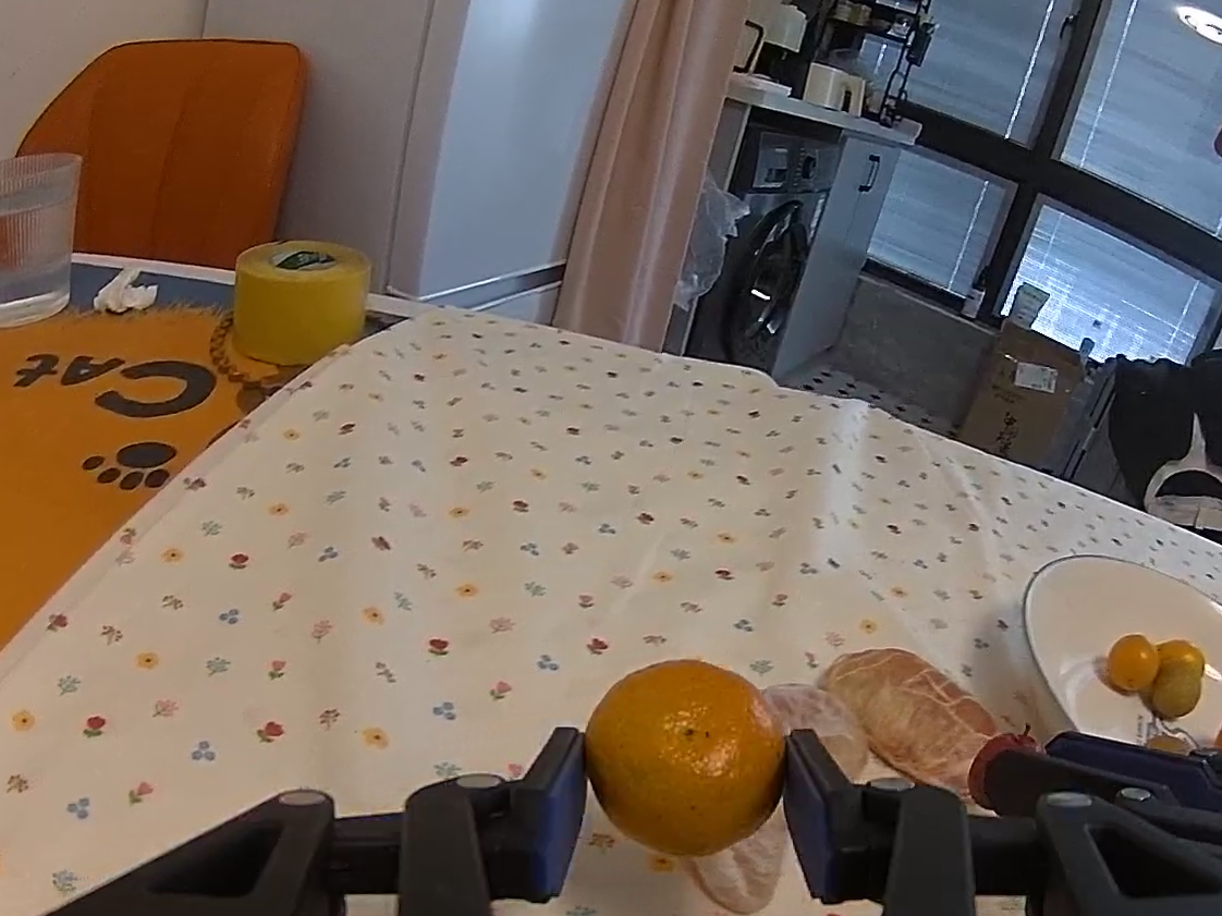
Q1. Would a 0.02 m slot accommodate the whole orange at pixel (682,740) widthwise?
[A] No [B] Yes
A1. [A] No

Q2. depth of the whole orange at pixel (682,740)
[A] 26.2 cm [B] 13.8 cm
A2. [B] 13.8 cm

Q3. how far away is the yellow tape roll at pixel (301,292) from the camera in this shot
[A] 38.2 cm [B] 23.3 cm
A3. [A] 38.2 cm

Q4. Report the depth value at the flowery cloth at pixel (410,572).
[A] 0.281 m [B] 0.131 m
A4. [A] 0.281 m

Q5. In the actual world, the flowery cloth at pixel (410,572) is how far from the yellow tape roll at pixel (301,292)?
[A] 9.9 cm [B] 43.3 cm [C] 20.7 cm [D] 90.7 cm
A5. [C] 20.7 cm

